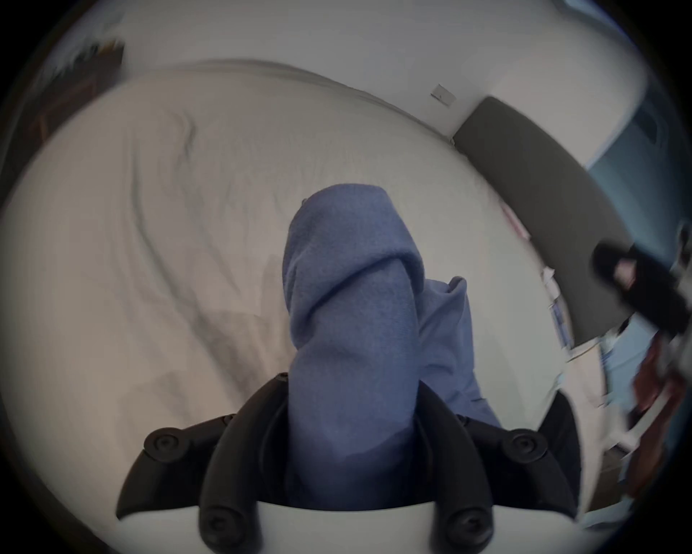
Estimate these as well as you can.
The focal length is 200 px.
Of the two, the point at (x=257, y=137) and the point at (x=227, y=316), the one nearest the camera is the point at (x=227, y=316).
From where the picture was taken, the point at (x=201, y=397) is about 9.6 cm away.
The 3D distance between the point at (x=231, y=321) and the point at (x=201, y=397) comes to 5.8 cm.
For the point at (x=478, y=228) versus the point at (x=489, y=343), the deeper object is the point at (x=478, y=228).
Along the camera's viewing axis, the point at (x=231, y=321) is 12.9 cm out.
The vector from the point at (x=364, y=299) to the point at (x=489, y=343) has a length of 26.2 cm.
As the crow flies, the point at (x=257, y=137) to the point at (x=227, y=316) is 26.4 cm.
